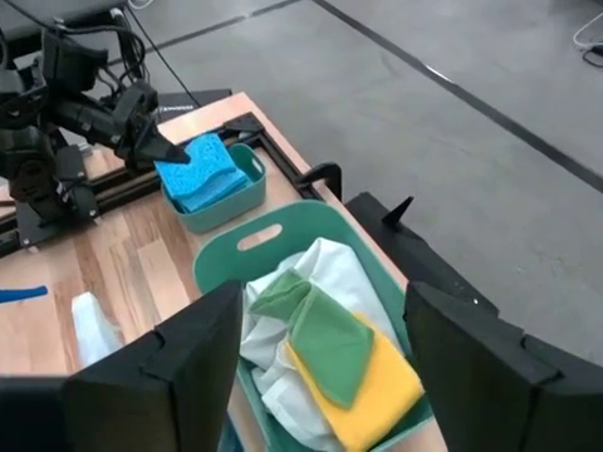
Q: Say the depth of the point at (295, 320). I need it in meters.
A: 0.41
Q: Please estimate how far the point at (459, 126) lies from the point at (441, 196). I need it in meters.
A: 0.49
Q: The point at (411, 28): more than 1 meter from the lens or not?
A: Yes
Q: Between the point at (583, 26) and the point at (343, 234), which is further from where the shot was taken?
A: point at (583, 26)
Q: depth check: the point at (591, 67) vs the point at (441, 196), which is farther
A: point at (591, 67)
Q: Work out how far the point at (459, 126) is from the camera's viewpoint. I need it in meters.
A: 2.04
